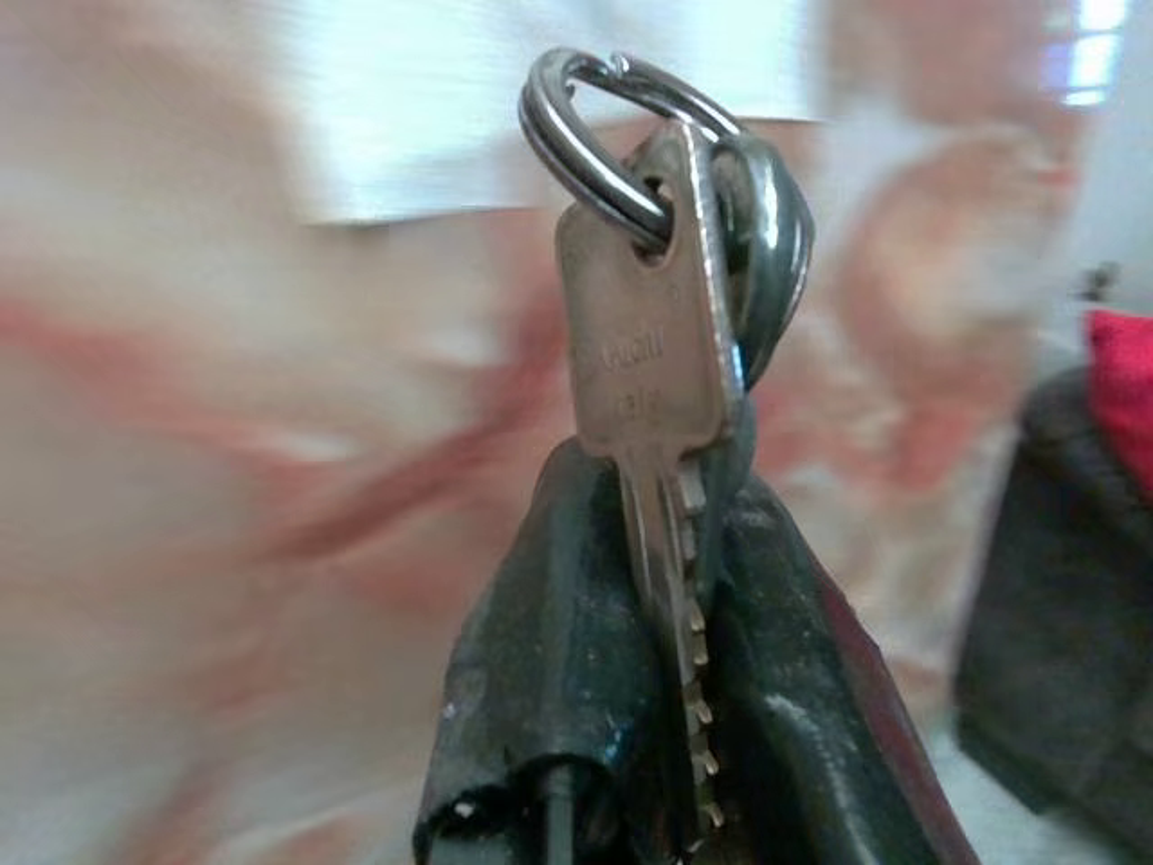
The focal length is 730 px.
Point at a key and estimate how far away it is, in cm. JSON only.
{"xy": [654, 368], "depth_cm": 6.5}
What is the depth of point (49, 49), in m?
0.074
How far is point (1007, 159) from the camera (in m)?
0.191
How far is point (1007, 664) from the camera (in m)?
0.868
